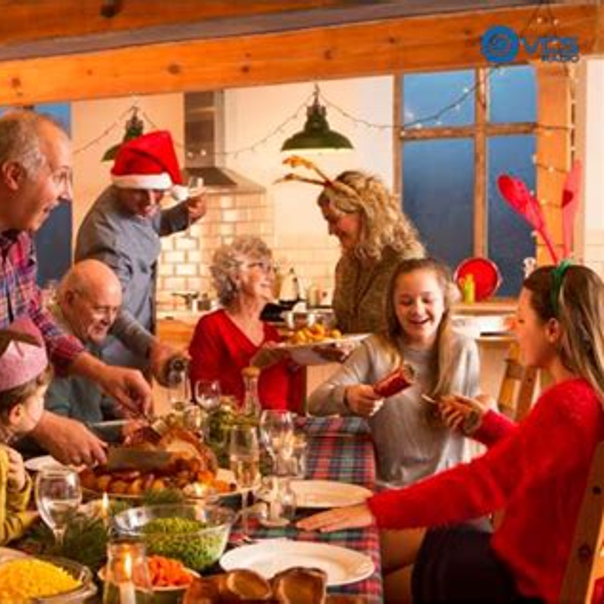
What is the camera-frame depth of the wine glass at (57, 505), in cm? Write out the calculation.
Edges: (57, 466), (57, 544)
Actual span parallel to the image plane ~ 13.2 cm
Apparent span = 544 - 466 = 78 px
Focal length ~ 1150 px
Distance = focal length * actual span / apparent span = 1150 * 13.2 / 78 = 194.6 cm
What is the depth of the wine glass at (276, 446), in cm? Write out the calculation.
Edges: (277, 410), (277, 475)
Actual span parallel to the image plane ~ 14.4 cm
Apparent span = 475 - 410 = 65 px
Distance = focal length * actual span / apparent span = 1150 * 14.4 / 65 = 254.8 cm
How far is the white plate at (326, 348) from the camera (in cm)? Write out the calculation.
Edges: (285, 348), (367, 335)
Actual span parallel to the image plane ~ 29.1 cm
Apparent span = sqrt((367 - 285)**2 + (348 - 335)**2) = 83 px
Distance = focal length * actual span / apparent span = 1150 * 29.1 / 83 = 403.2 cm
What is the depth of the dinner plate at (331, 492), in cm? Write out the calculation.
Edges: (292, 492), (372, 492)
Actual span parallel to the image plane ~ 17.3 cm
Apparent span = 372 - 292 = 80 px
Distance = focal length * actual span / apparent span = 1150 * 17.3 / 80 = 248.7 cm
